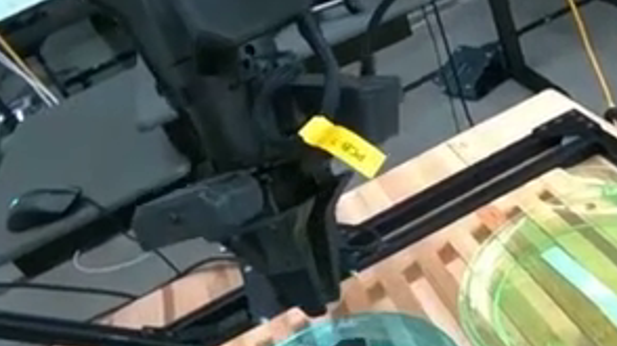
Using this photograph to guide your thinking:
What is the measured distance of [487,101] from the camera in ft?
9.457

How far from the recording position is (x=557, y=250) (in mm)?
399

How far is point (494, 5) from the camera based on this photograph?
9.493 ft

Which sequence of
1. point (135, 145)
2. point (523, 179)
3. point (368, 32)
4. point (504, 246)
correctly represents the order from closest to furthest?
point (504, 246), point (523, 179), point (368, 32), point (135, 145)

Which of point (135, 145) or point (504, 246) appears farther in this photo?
point (135, 145)

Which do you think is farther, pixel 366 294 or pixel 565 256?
pixel 366 294

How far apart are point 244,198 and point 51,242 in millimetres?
804

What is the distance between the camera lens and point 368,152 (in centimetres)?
35.7

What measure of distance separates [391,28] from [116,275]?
1.751ft

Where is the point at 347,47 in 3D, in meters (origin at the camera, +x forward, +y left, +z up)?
(1.022, -0.061, 0.181)

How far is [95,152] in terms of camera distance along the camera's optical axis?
4.113ft

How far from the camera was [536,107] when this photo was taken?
2.947 feet

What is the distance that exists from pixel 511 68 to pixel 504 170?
2240mm

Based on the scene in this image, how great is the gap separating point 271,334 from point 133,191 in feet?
2.054

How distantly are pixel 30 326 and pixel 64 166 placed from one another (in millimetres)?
603

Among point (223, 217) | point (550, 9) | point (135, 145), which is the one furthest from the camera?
point (550, 9)

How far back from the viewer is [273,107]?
368 millimetres

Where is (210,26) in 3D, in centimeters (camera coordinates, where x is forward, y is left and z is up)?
(30.0, 3.8, 5.9)

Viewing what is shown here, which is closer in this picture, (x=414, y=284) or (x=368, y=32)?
(x=414, y=284)

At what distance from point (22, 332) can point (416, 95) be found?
8.768 ft

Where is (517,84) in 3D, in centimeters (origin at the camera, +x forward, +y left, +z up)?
(291.2, -90.8, 38.6)

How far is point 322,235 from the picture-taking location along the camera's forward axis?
1.295 ft

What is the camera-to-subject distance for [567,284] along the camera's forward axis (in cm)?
37.6
